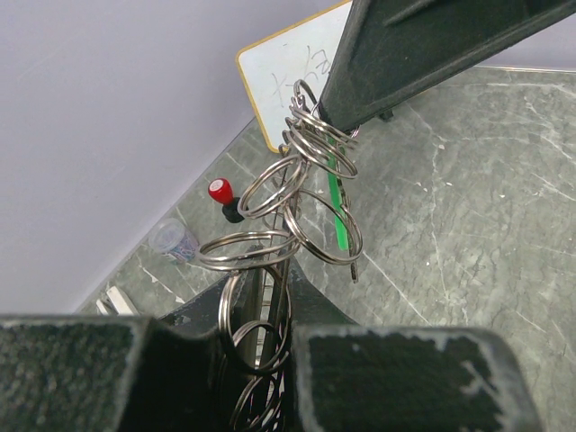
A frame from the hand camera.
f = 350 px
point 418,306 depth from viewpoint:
40.4cm
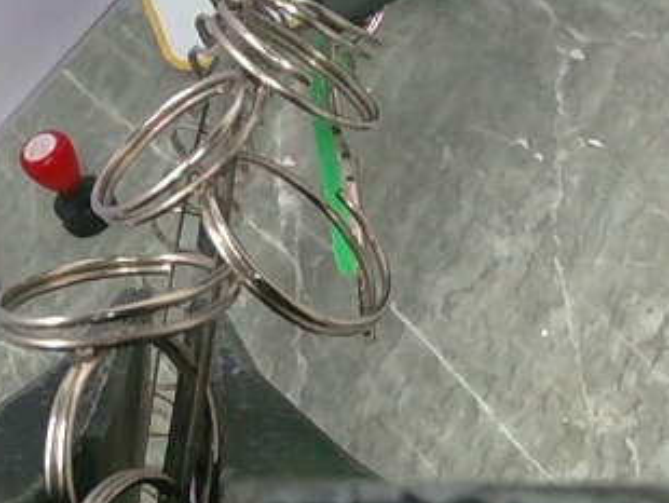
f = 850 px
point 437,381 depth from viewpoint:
45.3cm
